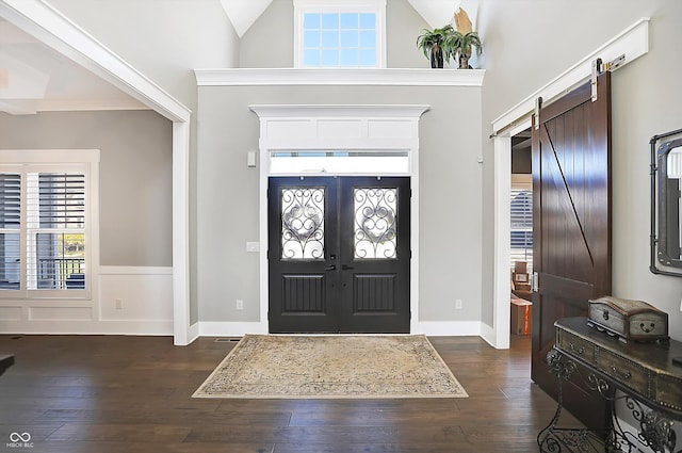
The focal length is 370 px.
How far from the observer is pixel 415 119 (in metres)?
4.62

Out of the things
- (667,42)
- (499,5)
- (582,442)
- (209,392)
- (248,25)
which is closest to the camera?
(667,42)

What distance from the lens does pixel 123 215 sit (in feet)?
15.3

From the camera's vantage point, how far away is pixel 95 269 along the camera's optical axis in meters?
4.67

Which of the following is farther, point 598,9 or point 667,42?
point 598,9

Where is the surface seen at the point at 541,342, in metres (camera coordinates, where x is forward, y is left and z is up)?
(3.15, -1.71, -0.99)

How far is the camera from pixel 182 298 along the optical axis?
4289 mm

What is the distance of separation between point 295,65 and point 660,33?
4.57 m

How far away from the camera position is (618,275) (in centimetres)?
236

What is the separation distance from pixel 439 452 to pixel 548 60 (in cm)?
316

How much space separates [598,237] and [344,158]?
2.91m

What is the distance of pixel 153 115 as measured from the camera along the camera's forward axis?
15.4ft

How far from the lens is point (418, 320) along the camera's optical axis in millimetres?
4645

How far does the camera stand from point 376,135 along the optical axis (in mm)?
4609

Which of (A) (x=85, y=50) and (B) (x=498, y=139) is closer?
(A) (x=85, y=50)

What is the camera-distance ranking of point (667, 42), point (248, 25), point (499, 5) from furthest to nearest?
point (248, 25) > point (499, 5) > point (667, 42)

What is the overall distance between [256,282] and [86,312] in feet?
7.16

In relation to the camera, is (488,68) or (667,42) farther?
(488,68)

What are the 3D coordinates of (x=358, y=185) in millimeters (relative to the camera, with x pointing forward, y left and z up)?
(4645, -221, 509)

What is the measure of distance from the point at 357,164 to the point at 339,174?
26 cm

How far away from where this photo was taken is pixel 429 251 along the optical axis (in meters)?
4.66

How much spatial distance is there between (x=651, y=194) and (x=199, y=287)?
4458 millimetres

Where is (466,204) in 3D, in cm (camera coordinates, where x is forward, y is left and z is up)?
(466, -158, 28)
